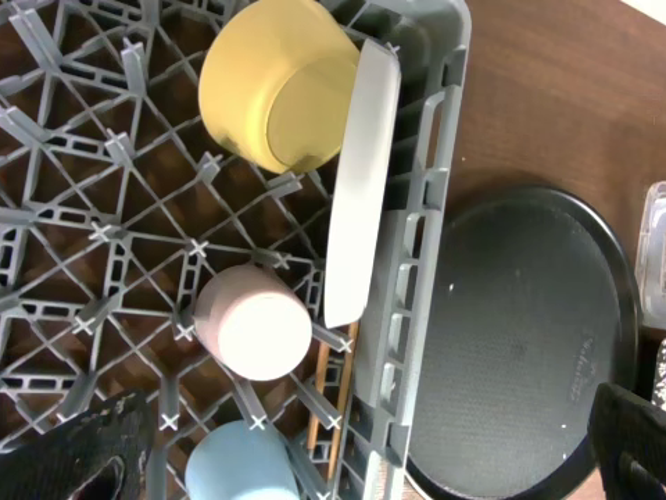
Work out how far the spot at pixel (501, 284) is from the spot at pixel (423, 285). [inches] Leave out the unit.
7.2
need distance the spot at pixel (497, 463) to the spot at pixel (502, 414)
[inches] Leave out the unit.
2.1
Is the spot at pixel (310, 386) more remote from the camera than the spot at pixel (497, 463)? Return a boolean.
false
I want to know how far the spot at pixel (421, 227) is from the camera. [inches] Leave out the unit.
13.7
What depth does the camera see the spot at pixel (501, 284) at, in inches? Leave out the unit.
18.5
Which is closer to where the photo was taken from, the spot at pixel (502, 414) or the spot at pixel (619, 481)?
spot at pixel (619, 481)
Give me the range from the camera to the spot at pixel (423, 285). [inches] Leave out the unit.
12.9
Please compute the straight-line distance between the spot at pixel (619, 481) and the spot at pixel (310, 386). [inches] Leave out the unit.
12.2
